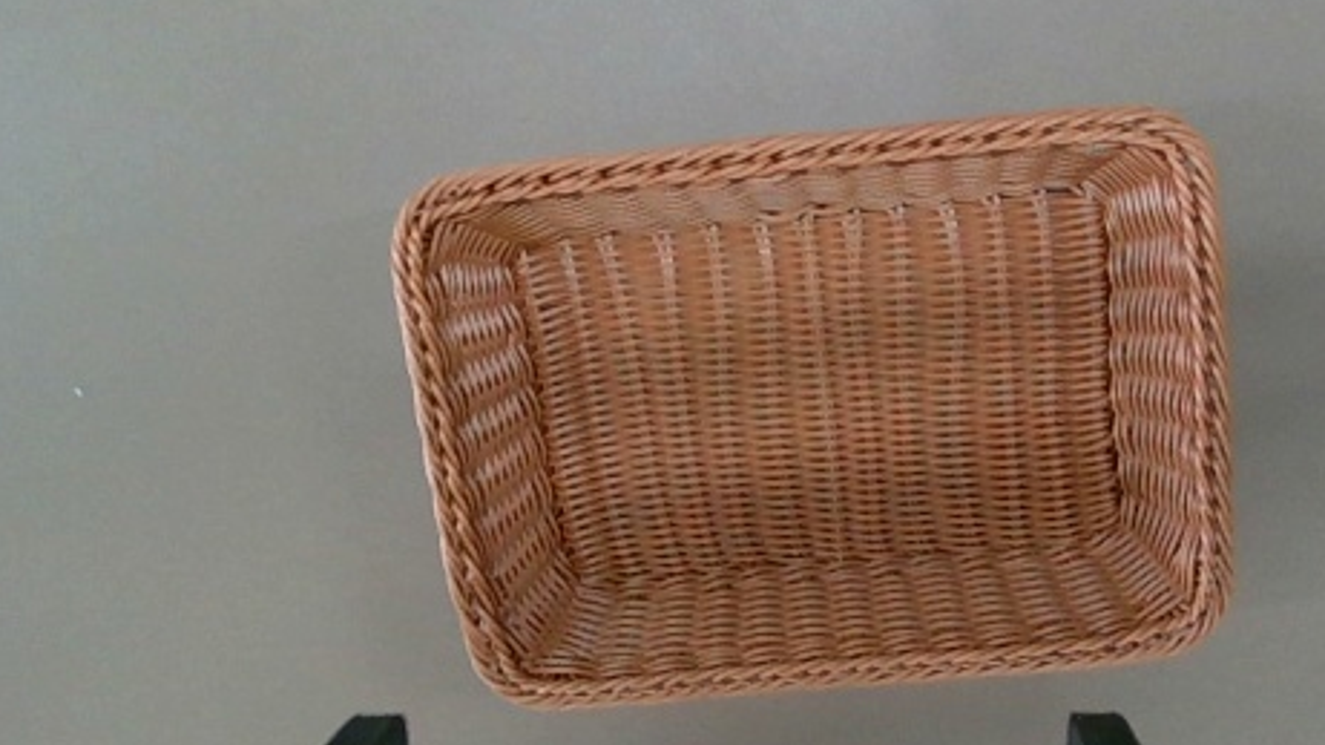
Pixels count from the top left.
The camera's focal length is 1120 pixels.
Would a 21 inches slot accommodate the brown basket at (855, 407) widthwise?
yep
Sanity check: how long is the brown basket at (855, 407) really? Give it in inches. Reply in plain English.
About 13.2 inches, I think.
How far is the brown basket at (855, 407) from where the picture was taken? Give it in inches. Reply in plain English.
20.9 inches from the camera.
